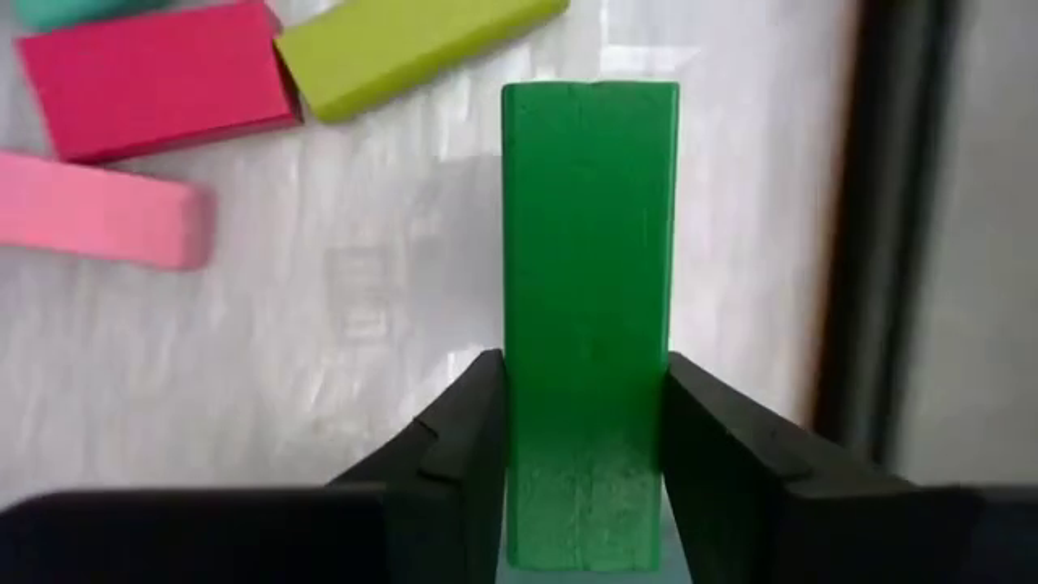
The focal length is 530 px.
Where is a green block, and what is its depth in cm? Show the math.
Location: (587, 309)
Endpoints: (505, 326), (667, 326)
Span in the image = 667 - 505 = 162 px
Actual span ≈ 2.8 cm
Depth = focal length · actual span / span in the image = 530 · 2.8 / 162 = 9.2 cm
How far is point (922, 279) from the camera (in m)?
0.164
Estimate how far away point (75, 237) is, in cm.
14.3
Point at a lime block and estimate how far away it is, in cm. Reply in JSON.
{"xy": [412, 47], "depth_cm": 14.0}
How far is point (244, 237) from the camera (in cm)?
16.1
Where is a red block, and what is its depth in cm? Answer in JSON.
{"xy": [154, 80], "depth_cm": 13.7}
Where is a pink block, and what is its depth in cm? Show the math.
Location: (99, 211)
Endpoints: (96, 257), (110, 171)
Span in the image = √((110 - 96)² + (257 - 171)²) = 87 px
Actual span ≈ 2.4 cm
Depth = focal length · actual span / span in the image = 530 · 2.4 / 87 = 14.6 cm
